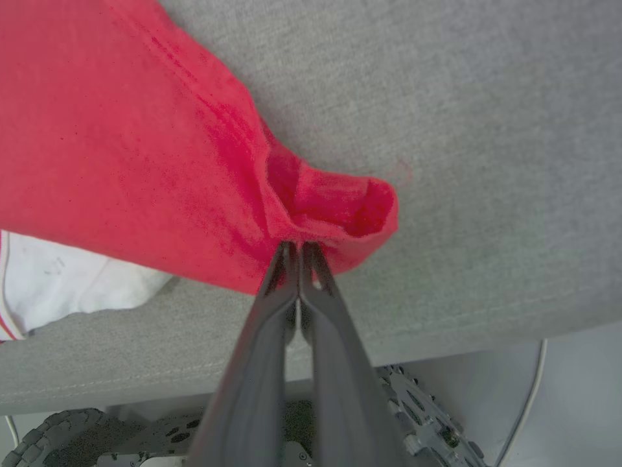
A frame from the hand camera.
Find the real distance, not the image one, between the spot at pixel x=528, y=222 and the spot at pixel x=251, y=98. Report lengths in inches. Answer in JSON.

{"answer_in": 4.6}

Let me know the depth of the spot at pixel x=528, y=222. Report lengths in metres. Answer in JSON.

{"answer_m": 0.121}

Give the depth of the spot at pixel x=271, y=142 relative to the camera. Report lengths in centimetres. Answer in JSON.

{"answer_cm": 12.1}

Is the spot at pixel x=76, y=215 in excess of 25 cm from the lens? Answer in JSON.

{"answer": false}

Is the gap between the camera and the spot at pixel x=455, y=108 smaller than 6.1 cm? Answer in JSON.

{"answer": false}

